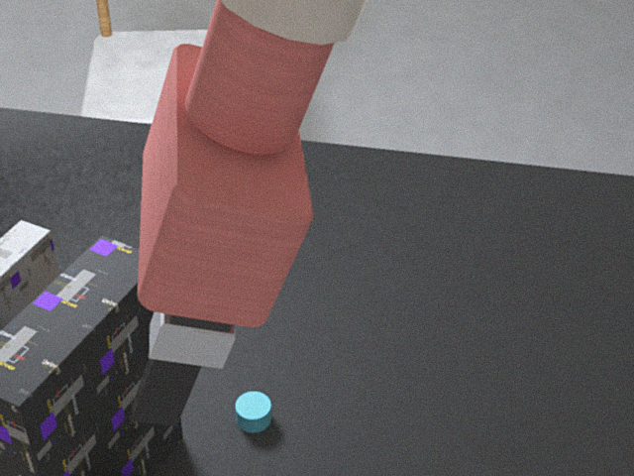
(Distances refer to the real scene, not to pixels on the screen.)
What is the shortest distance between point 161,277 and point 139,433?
0.456m

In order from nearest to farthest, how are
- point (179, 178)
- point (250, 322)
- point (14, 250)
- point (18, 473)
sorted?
point (179, 178) < point (250, 322) < point (18, 473) < point (14, 250)

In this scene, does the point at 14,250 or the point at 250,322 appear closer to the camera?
the point at 250,322

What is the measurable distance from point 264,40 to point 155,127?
9.8cm

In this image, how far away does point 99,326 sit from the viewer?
64.6 centimetres

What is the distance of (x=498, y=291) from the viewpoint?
1000 mm

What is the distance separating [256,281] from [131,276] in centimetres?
36.2

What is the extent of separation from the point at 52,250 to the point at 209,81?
0.646 m

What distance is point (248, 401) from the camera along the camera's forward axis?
2.791ft

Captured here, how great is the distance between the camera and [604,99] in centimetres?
302.7

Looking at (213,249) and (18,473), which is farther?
(18,473)

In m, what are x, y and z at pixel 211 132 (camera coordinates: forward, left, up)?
(0.335, 0.038, 0.038)

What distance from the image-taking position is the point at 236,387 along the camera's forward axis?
2.917 feet

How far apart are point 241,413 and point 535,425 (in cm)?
27.5

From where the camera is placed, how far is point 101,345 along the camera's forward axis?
657 millimetres

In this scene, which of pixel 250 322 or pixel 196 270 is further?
pixel 250 322

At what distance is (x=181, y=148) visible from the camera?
0.331 metres

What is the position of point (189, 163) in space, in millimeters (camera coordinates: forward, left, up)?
(326, 45, 26)

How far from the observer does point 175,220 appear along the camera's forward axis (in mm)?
318

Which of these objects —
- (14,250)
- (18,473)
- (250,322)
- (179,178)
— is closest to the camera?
(179,178)

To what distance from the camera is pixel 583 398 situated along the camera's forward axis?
2.915 feet

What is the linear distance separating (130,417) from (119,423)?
15 millimetres

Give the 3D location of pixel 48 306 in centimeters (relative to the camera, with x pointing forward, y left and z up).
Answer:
(65.6, 19.2, -4.9)
